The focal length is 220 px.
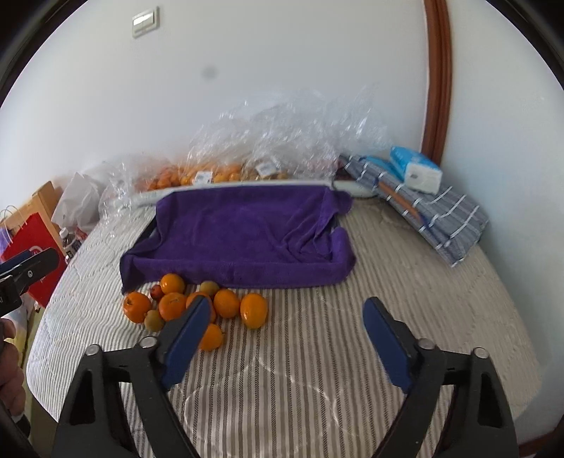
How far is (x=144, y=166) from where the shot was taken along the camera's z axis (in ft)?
1.42

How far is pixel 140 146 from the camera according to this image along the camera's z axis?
0.51 metres

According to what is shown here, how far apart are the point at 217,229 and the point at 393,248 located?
29.7 centimetres

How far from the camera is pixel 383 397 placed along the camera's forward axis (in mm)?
160

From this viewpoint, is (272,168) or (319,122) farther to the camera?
(272,168)

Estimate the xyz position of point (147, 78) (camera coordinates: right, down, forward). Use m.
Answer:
(-0.382, -0.444, 0.380)

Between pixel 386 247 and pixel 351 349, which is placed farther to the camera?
pixel 386 247

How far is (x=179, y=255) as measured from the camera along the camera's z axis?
0.32 m

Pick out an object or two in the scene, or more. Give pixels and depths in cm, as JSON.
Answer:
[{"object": "purple towel-draped tray", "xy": [246, 232], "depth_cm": 35.3}, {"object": "grey-striped quilted mattress", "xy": [317, 352], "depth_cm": 20.9}]

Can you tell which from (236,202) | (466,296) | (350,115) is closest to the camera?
(466,296)

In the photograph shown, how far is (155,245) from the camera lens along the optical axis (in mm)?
336

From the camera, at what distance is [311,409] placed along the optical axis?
0.16 meters

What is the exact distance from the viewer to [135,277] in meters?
0.28

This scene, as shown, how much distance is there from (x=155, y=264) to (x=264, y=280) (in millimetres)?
161

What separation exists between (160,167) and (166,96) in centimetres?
20.4

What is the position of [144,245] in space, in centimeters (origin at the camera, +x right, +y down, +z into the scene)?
(-24.0, 1.1, 31.4)

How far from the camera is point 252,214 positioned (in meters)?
0.39

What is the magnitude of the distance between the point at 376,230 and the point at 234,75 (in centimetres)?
49.1
